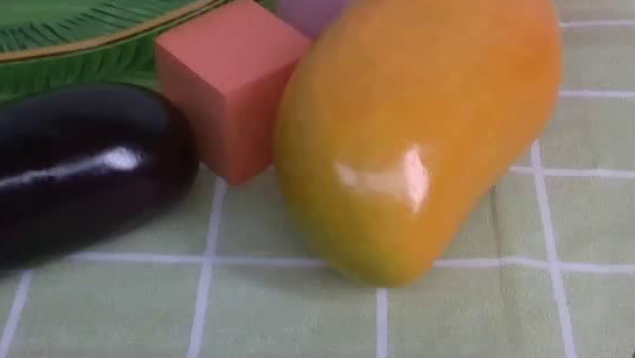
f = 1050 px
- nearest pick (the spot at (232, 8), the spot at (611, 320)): The spot at (611, 320)
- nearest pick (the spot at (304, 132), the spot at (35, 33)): The spot at (304, 132)
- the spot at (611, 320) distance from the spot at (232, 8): 14.3 cm
